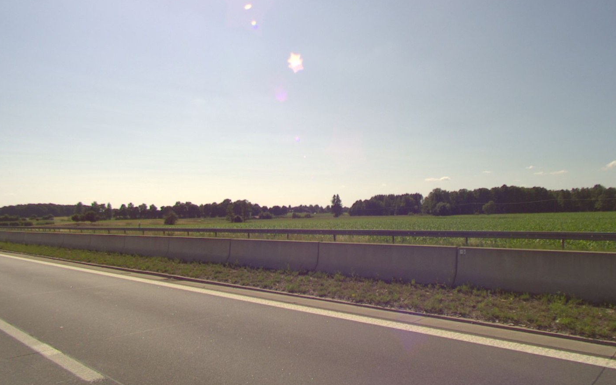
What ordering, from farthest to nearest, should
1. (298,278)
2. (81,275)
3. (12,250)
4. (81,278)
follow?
(12,250) → (81,275) → (81,278) → (298,278)

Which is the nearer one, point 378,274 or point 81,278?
point 378,274

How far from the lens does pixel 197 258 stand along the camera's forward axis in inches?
541

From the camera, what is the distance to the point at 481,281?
7576 mm

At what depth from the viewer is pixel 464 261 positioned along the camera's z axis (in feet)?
25.9

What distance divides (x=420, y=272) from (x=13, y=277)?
11.3m

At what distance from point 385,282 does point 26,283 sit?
358 inches

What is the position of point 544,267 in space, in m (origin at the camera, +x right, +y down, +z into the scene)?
(3.88, 1.19, 6.97)

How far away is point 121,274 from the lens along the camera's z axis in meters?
13.4

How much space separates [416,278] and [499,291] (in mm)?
1636

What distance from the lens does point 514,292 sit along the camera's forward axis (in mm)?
7049

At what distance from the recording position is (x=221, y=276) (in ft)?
37.1

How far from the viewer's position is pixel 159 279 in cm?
1192

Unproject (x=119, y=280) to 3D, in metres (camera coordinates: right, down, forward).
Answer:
(-4.94, 2.26, 11.61)

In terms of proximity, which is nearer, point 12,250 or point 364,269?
point 364,269

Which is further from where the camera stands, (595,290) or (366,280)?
(366,280)

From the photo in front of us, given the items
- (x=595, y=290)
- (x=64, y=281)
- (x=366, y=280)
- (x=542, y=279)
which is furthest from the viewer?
(x=64, y=281)

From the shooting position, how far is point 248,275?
1088 centimetres

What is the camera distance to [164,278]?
40.5 feet

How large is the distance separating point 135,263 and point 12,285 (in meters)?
4.36

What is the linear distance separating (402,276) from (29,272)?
11725 mm

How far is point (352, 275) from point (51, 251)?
18.9 metres

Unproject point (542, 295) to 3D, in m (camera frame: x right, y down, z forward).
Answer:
(3.74, 1.60, 6.77)
